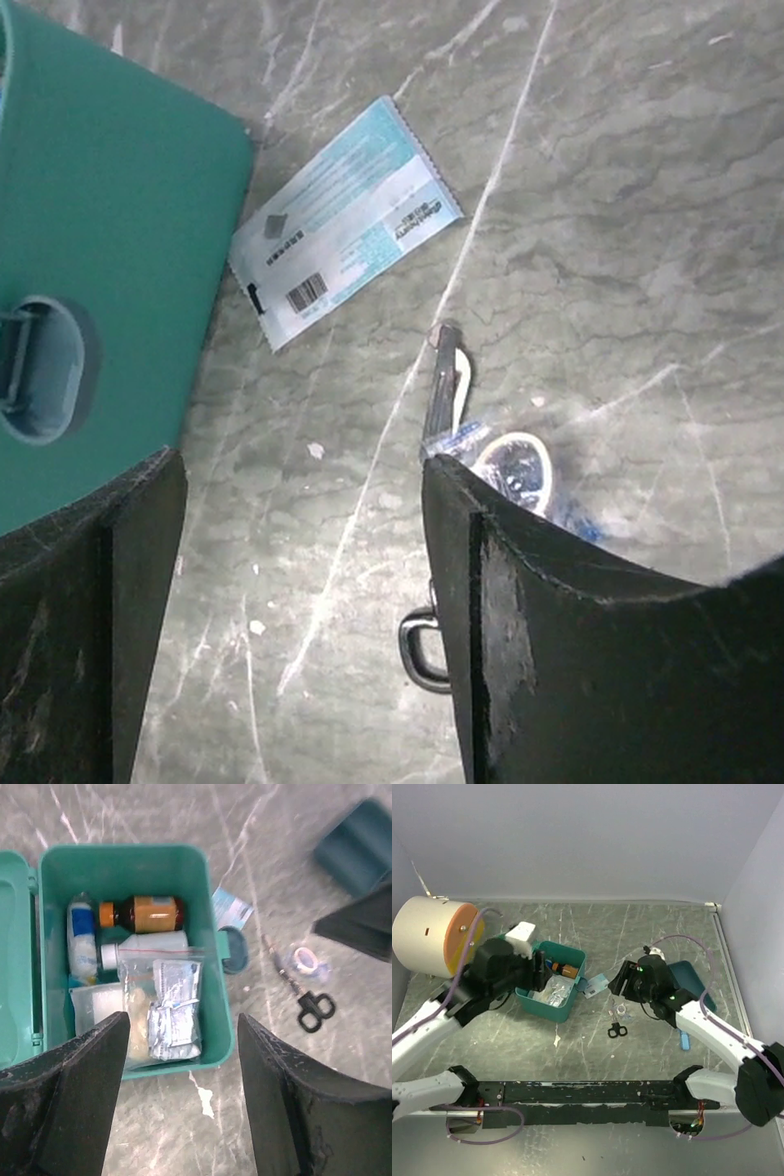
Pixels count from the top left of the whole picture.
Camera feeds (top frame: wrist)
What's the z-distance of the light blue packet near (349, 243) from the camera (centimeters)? 26.4 cm
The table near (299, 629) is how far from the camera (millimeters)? 295 mm
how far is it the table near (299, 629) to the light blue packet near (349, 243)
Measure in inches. 6.9 in
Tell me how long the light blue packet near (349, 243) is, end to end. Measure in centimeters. 10.1 cm
